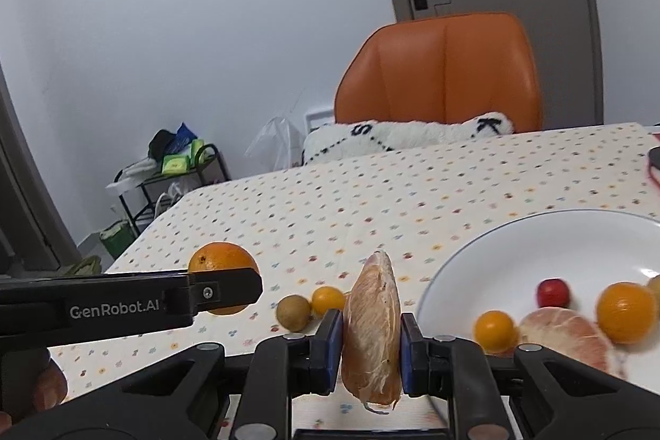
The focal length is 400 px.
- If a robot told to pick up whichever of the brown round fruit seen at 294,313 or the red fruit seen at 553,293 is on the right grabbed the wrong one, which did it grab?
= the brown round fruit
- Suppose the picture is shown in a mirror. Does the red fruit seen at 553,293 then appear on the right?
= no
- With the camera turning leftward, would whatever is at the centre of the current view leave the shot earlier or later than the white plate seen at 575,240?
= later
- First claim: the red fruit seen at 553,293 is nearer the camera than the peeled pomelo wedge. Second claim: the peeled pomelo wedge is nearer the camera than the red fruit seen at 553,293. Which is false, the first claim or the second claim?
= the first claim
